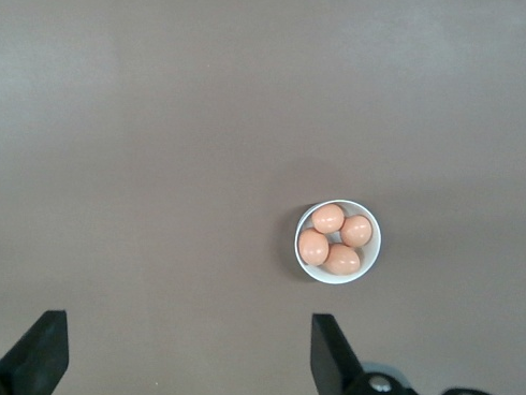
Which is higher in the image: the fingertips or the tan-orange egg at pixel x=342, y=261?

The tan-orange egg at pixel x=342, y=261 is higher in the image.

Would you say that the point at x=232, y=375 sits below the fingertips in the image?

Yes.

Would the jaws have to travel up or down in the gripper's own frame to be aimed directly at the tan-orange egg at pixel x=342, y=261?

In gripper coordinates, the vertical direction toward the tan-orange egg at pixel x=342, y=261 is down.

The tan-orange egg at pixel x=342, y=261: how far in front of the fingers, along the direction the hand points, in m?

Approx. 0.379 m.

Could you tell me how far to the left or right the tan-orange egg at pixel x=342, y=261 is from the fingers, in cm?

17.8 cm right to line up with the tan-orange egg at pixel x=342, y=261.

